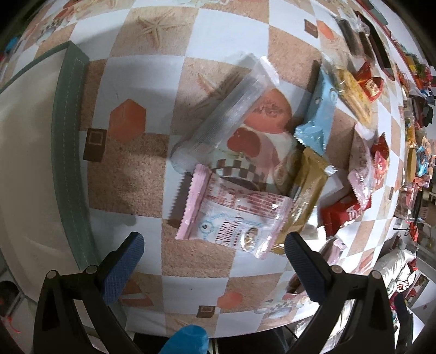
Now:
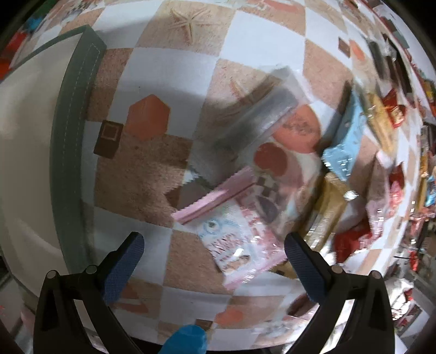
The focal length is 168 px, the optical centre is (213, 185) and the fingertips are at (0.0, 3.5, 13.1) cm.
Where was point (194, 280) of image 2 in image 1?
[190, 266]
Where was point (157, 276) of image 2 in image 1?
[155, 267]
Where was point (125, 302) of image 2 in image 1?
[129, 298]
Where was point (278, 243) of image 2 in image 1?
[264, 222]
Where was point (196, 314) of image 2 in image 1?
[198, 301]
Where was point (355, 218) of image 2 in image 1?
[340, 191]
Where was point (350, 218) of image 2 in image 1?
[335, 191]
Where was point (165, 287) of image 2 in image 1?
[164, 276]
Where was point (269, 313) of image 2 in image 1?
[269, 292]
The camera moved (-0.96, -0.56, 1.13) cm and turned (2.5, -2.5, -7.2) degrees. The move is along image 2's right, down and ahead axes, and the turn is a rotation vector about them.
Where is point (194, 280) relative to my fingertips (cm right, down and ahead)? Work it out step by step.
In image 1: (190, 266)
Lens distortion: too large to triangulate
Depth by eye: about 14.2 cm
Right of the camera: about -1.8 cm
Down from the camera: about 9.1 cm
Offset = (right, down, depth) - fingertips = (-1.8, 9.1, 14.2) - (0.0, 3.5, 13.1) = (-1.8, 5.6, 1.1) cm
Between the fingers? no
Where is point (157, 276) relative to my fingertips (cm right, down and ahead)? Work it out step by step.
In image 1: (155, 267)
Lens distortion: too large to triangulate
Depth by eye: about 13.9 cm
Right of the camera: about -5.5 cm
Down from the camera: about 8.8 cm
Offset = (right, down, depth) - fingertips = (-5.5, 8.8, 13.9) - (0.0, 3.5, 13.1) = (-5.5, 5.3, 0.8) cm
Between the fingers? no
